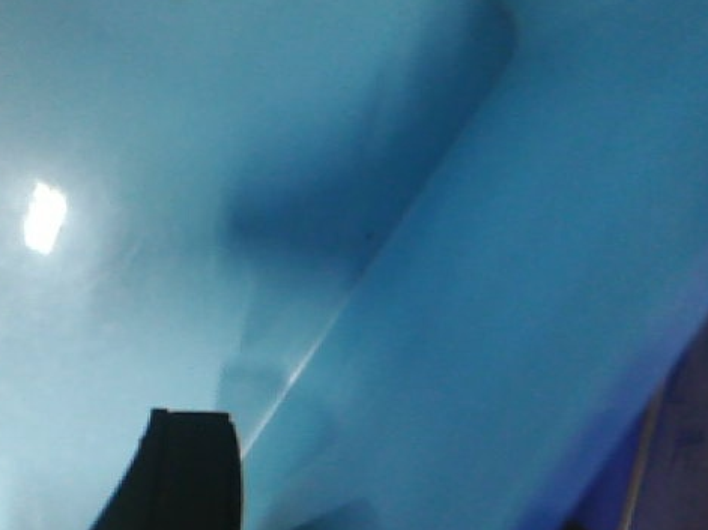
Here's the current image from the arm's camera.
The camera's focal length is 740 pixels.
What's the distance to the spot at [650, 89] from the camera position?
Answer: Around 0.090 m
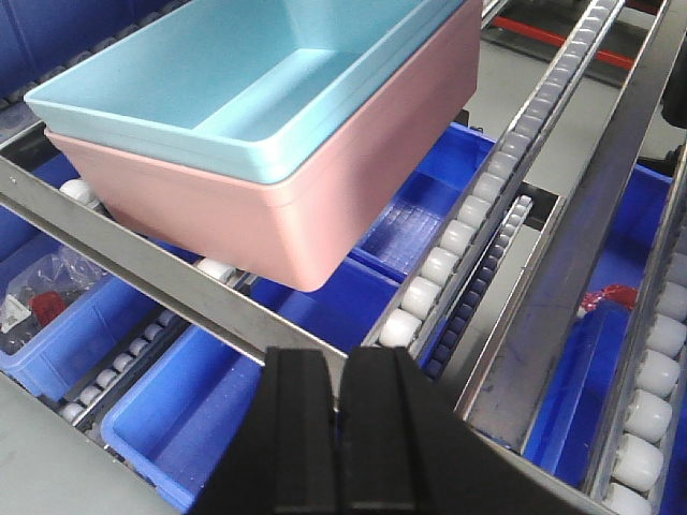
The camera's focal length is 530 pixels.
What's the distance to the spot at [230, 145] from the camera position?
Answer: Around 0.296 m
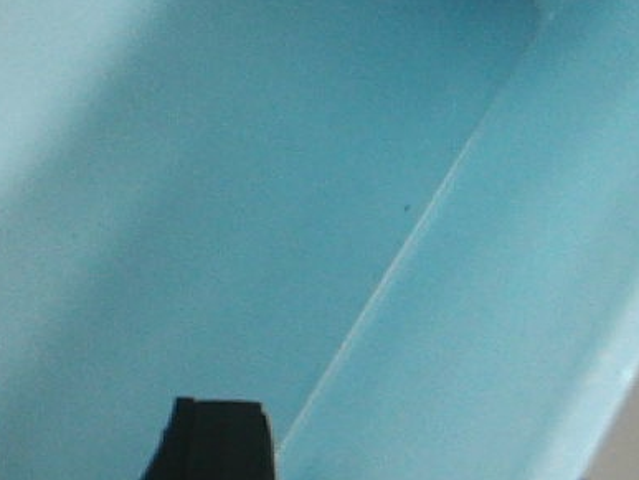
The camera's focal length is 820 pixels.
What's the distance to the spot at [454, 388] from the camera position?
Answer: Around 0.111 m
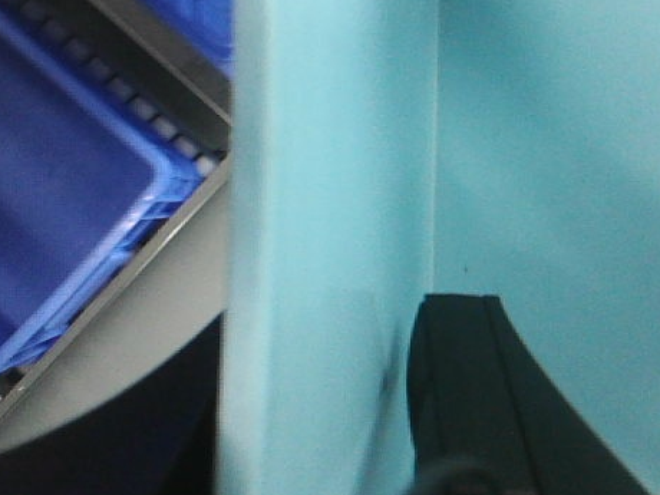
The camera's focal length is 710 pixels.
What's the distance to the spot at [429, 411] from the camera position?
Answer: Around 0.091 m
